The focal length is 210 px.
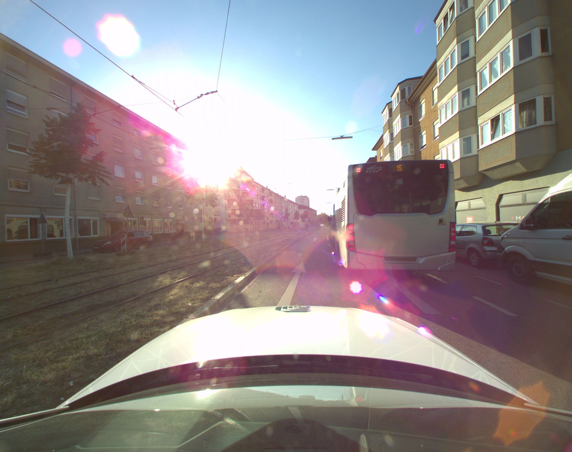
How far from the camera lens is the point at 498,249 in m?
5.77

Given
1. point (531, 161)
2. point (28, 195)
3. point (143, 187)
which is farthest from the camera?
point (143, 187)

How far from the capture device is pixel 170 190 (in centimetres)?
3064

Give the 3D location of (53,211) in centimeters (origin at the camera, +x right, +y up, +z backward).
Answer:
(-1909, 107, -1728)

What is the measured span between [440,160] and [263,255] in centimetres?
762

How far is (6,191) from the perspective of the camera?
1466 centimetres

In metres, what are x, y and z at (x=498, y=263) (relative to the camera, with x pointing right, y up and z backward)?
(5.69, -1.05, -5.84)

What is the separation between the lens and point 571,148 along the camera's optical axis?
26.6 feet

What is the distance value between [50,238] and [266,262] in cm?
2007

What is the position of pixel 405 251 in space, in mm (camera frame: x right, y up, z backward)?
(2754, -639, -5102)

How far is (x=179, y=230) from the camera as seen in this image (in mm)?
33113

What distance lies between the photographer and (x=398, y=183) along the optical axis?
5131 mm

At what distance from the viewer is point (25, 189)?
1638 centimetres

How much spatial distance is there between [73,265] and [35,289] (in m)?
3.68

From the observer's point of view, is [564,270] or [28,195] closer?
[564,270]

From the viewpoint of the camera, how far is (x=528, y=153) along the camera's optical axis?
29.4 feet

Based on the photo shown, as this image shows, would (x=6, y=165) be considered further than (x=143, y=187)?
No

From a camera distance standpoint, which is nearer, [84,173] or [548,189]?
[548,189]

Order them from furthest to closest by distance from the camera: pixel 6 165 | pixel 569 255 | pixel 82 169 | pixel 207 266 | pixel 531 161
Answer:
pixel 6 165
pixel 82 169
pixel 531 161
pixel 207 266
pixel 569 255

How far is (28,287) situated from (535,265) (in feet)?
41.8

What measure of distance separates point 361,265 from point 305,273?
6.84 feet

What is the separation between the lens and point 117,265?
925 centimetres

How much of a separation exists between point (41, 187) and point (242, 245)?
632 inches
